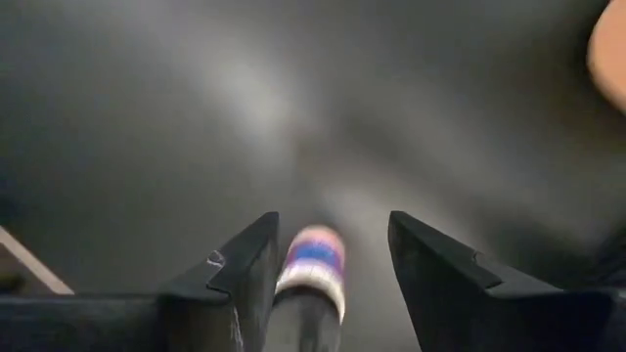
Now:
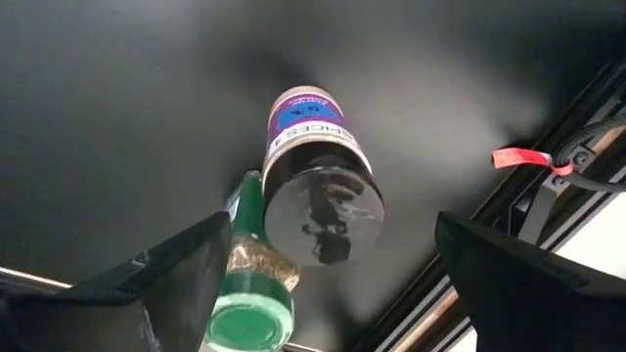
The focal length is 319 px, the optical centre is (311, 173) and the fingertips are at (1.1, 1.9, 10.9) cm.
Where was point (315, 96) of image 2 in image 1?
[326, 243]
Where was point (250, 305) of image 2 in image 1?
out of view
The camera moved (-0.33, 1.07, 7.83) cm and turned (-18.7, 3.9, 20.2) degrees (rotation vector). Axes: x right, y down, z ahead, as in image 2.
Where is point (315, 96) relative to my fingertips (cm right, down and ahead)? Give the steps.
Match in image 1: (326, 243)
Lens distortion: small
Corrected for the turn = (326, 243) rotated by (18.7, -3.9, -20.2) degrees = (309, 134)
Parallax in y = 134 − 96 = 38 px
Pixels from centre = 134 − 173 = -39 px
Depth = (focal length × move down − pixels from centre × move ahead) ÷ parallax = (319 × 1.07 − (-39) × 7.83) ÷ 38 = (341.33 − (-305.37)) ÷ 38 = 646.7 ÷ 38 = 17.0 cm
Right of the camera = (x − centre x) × depth ÷ focal length = (315 − 311) × 17.0 ÷ 319 = 0.2 cm
Down from the camera = (y − centre y) × depth ÷ focal length = (96 − 173) × 17.0 ÷ 319 = -4.1 cm
Offset = (right, down, depth) − fingertips = (0.2, -4.1, 17.0) − (1.1, 1.9, 10.9) = (-0.9, -6.0, 6.1) cm
Between the fingers? no
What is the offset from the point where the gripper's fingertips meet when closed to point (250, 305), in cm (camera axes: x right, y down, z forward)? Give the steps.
Match in image 1: out of view, so can't triangulate
Estimated depth ≈ 13.8 cm
Right of the camera = (x − centre x) × depth ÷ focal length = (250 − 311) × 13.8 ÷ 319 = -2.6 cm
Down from the camera = (y − centre y) × depth ÷ focal length = (305 − 173) × 13.8 ÷ 319 = 5.7 cm
Offset = (right, down, depth) − fingertips = (-2.6, 5.7, 13.8) − (1.1, 1.9, 10.9) = (-3.7, 3.8, 2.9) cm
Between the fingers? no
